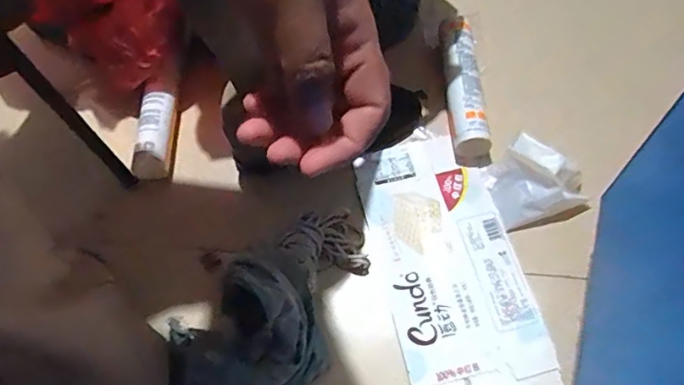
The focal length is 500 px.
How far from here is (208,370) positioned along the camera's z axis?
0.52m

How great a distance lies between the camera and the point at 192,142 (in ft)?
2.37

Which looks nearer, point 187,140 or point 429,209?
point 429,209

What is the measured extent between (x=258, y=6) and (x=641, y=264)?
43.9 centimetres

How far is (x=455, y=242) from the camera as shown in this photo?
0.62 m

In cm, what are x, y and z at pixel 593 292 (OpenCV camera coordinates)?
(27.8, 11.1, 54.1)

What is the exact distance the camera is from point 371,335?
57.5cm

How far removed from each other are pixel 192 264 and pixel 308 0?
1.636 ft

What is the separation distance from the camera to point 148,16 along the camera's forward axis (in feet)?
2.25

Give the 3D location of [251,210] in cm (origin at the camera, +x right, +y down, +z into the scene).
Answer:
(-12.0, 2.4, 66.9)

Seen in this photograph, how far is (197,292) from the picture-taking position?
62.0cm

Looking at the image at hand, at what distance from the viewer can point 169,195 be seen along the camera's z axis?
68.8 cm

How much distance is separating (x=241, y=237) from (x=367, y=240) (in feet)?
0.53

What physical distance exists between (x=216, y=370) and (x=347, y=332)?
15.0 cm

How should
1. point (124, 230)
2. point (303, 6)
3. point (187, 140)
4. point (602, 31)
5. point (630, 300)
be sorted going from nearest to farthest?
point (303, 6), point (630, 300), point (602, 31), point (124, 230), point (187, 140)

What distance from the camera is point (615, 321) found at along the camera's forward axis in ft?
1.69

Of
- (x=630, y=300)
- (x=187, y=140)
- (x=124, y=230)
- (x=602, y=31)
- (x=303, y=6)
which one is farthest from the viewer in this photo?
(x=187, y=140)

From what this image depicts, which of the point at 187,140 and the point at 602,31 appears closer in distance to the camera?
the point at 602,31

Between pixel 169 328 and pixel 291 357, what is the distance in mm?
153

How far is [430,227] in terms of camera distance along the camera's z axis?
63.1cm

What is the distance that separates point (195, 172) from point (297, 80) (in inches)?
20.80

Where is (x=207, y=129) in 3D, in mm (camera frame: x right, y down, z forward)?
(-205, -97, 770)

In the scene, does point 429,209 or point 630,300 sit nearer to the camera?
point 630,300
